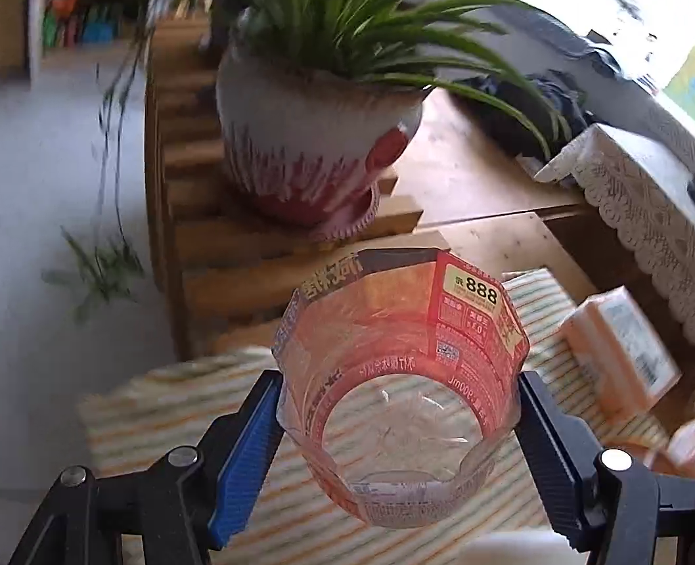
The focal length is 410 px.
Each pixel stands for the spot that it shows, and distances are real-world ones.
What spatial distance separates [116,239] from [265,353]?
1.096 meters

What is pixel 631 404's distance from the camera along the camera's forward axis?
0.259m

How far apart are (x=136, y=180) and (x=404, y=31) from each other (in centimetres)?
130.5

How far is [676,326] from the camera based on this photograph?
88.9cm

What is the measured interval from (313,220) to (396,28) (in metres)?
0.170

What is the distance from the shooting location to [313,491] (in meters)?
0.201

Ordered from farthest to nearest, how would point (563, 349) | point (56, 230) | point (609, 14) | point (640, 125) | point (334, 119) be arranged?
point (609, 14)
point (640, 125)
point (56, 230)
point (563, 349)
point (334, 119)

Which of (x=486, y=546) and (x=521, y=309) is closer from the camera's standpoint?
(x=486, y=546)

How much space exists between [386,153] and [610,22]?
97.71 inches

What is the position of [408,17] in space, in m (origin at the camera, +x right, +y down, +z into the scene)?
(0.034, -0.167, 0.214)

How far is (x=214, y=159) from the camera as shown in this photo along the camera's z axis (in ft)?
1.227

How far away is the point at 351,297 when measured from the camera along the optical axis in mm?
112

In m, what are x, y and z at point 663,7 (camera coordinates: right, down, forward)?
(1.664, -1.516, 1.307)

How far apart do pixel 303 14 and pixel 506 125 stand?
1189 mm

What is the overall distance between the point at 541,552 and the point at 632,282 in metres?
1.221

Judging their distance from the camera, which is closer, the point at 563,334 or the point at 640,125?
the point at 563,334

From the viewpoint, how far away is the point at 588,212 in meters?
1.161

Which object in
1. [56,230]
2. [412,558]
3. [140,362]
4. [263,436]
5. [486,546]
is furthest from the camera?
[56,230]

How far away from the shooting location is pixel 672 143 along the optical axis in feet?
3.599

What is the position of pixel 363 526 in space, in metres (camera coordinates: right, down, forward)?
(0.005, 0.134, 0.195)

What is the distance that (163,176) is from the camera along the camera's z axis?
1.137 ft

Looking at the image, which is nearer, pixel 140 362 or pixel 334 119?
pixel 334 119

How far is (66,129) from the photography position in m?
1.295
